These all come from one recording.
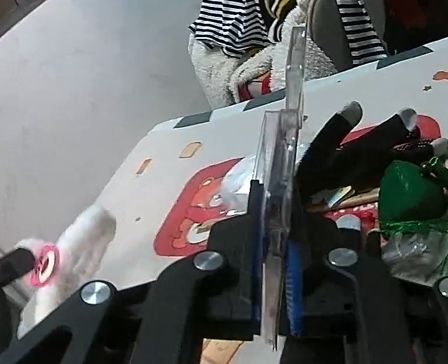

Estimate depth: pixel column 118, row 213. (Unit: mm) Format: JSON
{"answer_mm": 628}
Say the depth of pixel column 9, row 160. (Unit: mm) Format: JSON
{"answer_mm": 1148}
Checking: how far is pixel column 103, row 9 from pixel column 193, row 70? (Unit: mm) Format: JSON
{"answer_mm": 391}
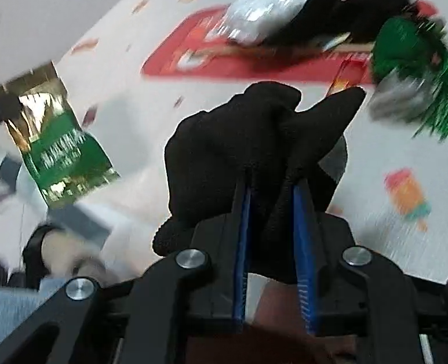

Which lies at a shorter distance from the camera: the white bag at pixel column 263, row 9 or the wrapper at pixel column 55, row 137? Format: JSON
{"answer": "wrapper"}
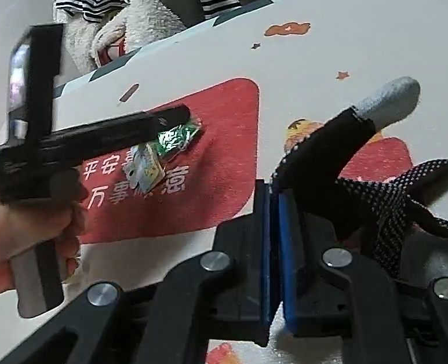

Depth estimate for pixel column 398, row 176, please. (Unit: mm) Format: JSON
{"answer_mm": 217}
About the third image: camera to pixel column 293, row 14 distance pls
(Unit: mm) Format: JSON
{"answer_mm": 396}
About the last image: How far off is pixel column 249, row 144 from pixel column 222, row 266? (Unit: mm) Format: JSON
{"answer_mm": 231}
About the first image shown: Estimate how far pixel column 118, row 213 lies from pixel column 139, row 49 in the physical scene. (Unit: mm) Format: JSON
{"answer_mm": 733}
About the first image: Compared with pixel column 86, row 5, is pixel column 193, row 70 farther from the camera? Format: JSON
{"answer": true}
